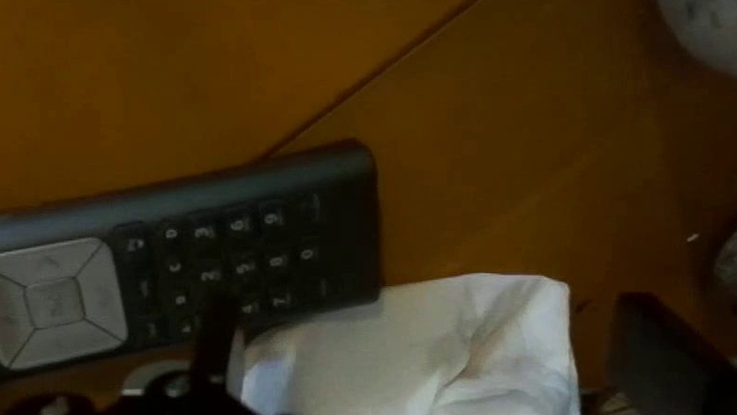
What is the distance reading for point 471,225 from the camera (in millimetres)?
248

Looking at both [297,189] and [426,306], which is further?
[426,306]

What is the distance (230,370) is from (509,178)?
14.7 cm

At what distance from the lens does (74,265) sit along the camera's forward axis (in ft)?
0.587

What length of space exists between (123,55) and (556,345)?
0.518 ft

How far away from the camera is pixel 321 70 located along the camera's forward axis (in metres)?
0.207

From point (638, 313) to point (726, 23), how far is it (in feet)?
0.281

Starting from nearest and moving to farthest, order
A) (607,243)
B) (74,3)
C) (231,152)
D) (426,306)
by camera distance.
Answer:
(74,3)
(231,152)
(426,306)
(607,243)

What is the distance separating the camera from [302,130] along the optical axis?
21.1 centimetres

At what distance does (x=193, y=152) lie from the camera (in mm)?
201

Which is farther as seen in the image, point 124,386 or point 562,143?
point 562,143

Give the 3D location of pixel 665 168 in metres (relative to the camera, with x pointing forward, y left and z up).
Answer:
(0.270, -0.110, 0.014)

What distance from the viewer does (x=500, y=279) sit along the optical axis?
0.799ft

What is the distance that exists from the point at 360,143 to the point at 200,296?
0.212ft

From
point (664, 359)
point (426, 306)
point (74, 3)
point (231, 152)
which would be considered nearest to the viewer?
point (664, 359)

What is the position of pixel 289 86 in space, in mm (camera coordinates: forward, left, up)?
(205, 24, 36)

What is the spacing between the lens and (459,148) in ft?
0.771

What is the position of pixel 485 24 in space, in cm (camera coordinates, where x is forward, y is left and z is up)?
(22.2, -3.6, 5.7)

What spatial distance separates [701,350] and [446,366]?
10.1 cm

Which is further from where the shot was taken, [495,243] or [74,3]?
[495,243]

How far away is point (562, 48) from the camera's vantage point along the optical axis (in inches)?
9.26

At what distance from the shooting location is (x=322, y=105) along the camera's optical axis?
211mm

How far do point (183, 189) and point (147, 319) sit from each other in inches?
1.54
